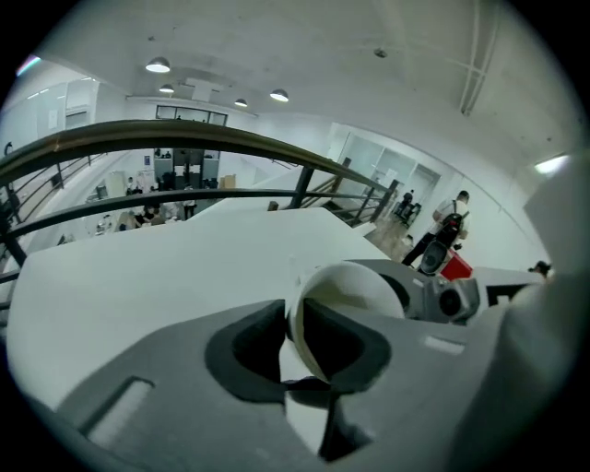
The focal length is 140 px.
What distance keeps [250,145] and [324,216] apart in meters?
0.466

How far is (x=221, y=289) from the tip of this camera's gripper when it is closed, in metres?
0.212

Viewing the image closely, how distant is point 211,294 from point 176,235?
0.196 m

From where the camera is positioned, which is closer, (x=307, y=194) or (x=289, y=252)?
(x=289, y=252)

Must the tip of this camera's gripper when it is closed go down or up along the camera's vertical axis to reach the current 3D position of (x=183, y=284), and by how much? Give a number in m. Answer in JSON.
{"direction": "down", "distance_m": 0.046}

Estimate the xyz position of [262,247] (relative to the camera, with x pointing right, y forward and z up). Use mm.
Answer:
(-89, 382, -39)

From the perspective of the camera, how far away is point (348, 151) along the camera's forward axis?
16.626 ft

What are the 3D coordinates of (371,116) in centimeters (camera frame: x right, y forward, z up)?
(213.6, 283.1, 321.3)

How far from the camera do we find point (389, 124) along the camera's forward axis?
8.688 ft

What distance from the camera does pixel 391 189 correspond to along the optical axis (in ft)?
9.626

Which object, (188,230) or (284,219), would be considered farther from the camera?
(284,219)

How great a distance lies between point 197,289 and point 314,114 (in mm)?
5627

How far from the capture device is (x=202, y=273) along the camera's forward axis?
25.5 cm

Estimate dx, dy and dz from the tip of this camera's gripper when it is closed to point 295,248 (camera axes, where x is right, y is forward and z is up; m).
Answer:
(-0.004, 0.315, 0.007)

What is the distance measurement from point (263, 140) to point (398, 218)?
6935mm

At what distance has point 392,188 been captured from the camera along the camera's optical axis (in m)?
2.920

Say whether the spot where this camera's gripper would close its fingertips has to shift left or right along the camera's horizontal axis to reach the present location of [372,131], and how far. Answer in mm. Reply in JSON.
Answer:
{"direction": "right", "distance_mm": 2151}

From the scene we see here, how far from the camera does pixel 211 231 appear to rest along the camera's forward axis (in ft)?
1.174

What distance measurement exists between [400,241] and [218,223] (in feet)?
15.617

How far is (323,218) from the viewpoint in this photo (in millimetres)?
660

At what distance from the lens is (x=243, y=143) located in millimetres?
412

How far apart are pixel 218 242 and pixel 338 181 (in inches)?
167.40

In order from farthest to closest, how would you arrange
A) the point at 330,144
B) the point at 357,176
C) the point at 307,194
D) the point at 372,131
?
1. the point at 330,144
2. the point at 372,131
3. the point at 357,176
4. the point at 307,194

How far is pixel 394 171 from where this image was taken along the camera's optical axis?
443.7cm

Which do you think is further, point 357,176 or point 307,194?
point 357,176

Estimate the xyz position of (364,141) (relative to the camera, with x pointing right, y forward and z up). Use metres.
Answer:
(2.832, 4.622, 3.704)

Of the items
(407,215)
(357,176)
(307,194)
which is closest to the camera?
(307,194)
